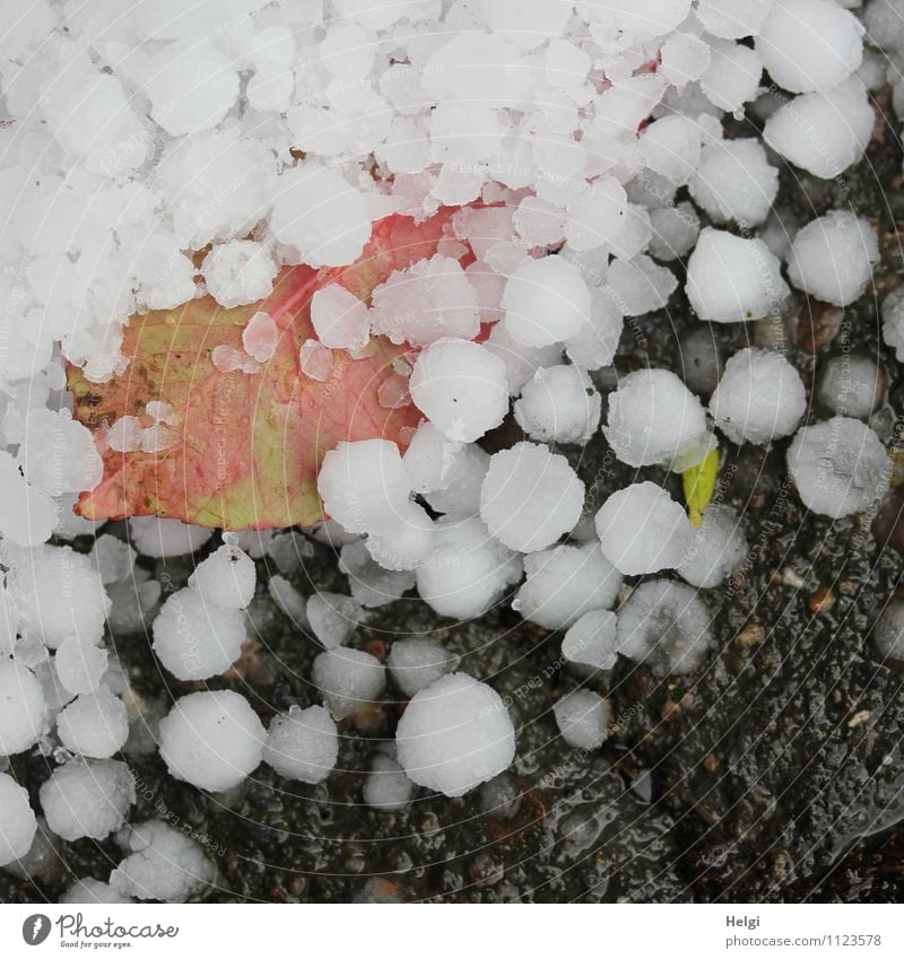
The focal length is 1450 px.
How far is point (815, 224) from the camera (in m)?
0.151
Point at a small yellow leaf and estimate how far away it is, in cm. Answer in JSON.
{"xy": [700, 486], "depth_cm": 15.3}
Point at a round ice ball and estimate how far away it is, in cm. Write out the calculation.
Location: (455, 735)
Endpoints: (409, 778), (498, 695)
Size in pixels = √((498 − 409)² + (778 − 695)²) = 122 px
Physical size ≈ 1.2 cm
Depth = focal length × physical size ÷ size in pixels = 1450 × 1.2 ÷ 122 = 14.3 cm
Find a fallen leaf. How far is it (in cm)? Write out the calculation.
Location: (248, 411)
Endpoints: (78, 513), (464, 262)
Size in pixels = √((464 − 78)² + (513 − 262)²) = 460 px
Physical size ≈ 4.7 cm
Depth = focal length × physical size ÷ size in pixels = 1450 × 4.7 ÷ 460 = 14.8 cm
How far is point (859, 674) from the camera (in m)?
0.149
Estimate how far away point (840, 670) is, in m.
0.149
